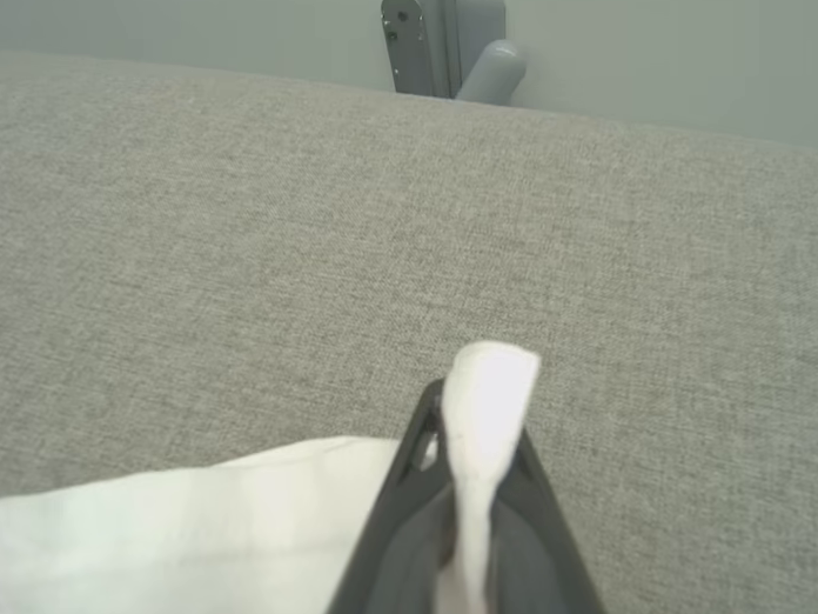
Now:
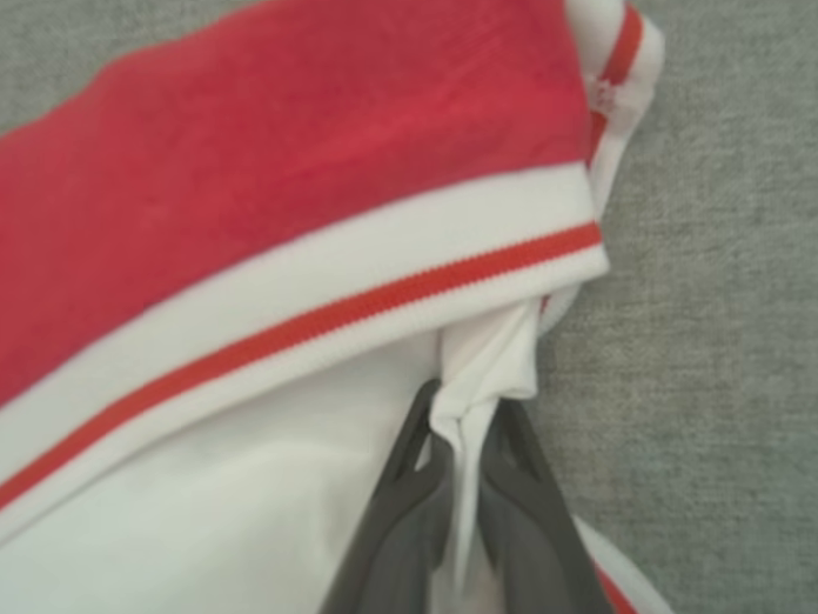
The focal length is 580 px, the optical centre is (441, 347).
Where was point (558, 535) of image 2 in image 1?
on the gripper
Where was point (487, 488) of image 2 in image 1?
moved
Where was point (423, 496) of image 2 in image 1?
on the gripper
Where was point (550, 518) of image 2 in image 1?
on the gripper
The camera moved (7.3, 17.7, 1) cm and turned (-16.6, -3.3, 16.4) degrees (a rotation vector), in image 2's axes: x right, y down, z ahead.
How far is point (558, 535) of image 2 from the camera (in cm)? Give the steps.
In image 1: it moves with the camera, so can't triangulate
Depth by eye ≈ 6.7 cm
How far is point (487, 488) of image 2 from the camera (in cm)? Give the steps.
In image 1: it moved, so can't triangulate
Depth by eye ≈ 7.5 cm
